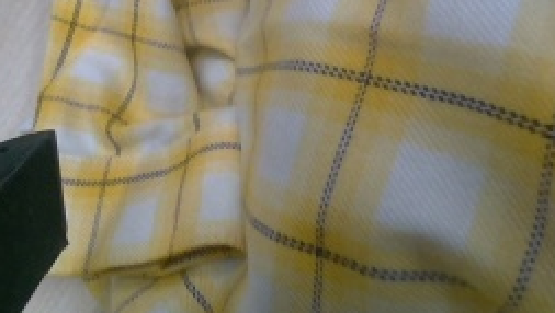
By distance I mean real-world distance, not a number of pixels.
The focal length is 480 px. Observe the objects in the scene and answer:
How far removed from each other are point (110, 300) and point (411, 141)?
92 millimetres

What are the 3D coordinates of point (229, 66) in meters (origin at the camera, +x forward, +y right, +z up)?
(0.149, -0.016, 0.029)

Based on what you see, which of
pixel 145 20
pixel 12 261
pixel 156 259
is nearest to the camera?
pixel 12 261

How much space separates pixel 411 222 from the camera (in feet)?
0.270

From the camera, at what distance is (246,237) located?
10.5 cm

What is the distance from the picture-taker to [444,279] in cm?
8.5

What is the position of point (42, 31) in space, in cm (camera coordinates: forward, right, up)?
(16.6, -8.7, 4.6)

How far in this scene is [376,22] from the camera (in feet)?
0.282

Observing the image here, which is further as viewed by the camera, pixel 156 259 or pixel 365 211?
pixel 156 259

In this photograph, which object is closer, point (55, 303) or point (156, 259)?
point (156, 259)

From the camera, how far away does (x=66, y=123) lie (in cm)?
14.5

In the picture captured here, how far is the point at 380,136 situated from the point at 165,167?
71 millimetres

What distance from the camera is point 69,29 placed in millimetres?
154

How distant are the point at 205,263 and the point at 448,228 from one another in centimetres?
6.3

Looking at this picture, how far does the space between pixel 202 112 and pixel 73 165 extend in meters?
0.043

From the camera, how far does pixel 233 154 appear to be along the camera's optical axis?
124 mm

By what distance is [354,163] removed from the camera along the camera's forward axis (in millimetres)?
86

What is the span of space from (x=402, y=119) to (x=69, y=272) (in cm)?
10.0

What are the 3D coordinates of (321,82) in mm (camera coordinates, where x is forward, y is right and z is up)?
(91, 8, 14)

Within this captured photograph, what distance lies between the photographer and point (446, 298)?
0.283 feet

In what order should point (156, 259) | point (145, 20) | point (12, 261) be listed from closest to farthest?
point (12, 261) < point (156, 259) < point (145, 20)
